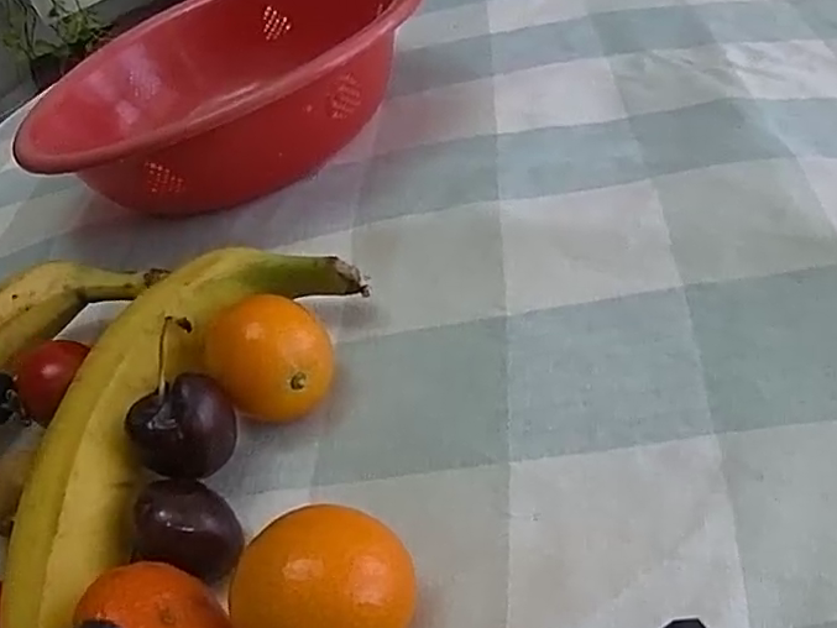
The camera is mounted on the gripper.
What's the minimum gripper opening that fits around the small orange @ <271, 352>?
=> 3.2 centimetres
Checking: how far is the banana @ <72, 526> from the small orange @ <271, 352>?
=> 7.0 centimetres
